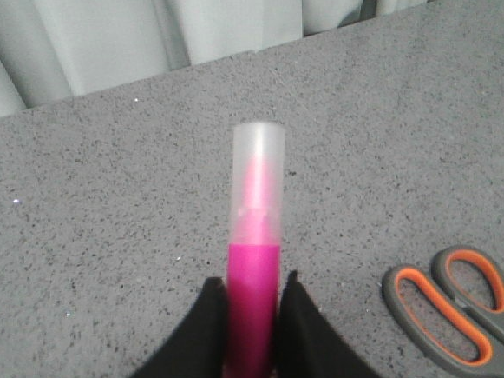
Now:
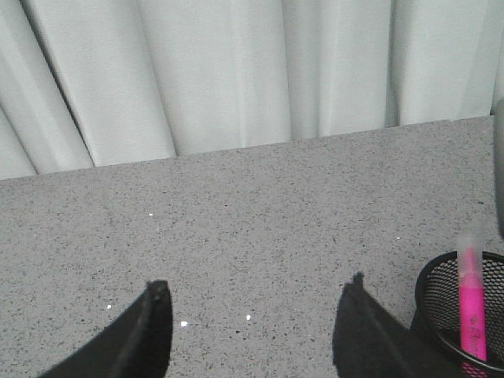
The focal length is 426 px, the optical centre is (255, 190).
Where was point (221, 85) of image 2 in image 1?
out of view
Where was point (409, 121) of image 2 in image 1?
[201, 59]
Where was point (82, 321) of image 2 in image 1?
out of view
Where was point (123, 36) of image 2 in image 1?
out of view
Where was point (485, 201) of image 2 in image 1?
[297, 170]
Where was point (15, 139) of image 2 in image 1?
out of view
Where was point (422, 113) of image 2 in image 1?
[214, 45]
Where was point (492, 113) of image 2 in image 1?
[305, 34]
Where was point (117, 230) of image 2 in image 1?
out of view
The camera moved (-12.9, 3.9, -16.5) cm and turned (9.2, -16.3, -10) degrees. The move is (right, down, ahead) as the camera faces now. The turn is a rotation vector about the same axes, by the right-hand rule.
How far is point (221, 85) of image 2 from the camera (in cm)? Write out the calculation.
In image 1: out of view, so can't triangulate
Depth by eye ≈ 52.5 cm
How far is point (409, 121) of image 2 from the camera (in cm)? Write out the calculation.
In image 1: (201, 59)
Lens distortion: small
Without the rotation = (201, 59) rotated by (-9.2, 16.3, 10) degrees = (340, 133)
Disparity in x = 340 - 409 = -69 px
Pixels from centre = 340 - 255 = 85 px
Depth = (focal length · move right - pixels from centre · move ahead) / disparity = (426 · (-12.9) - 85 · (-16.5)) / (-69) = (-5495.4 - (-1402.5)) / (-69) = -4092.9 / (-69) = 59.3 cm
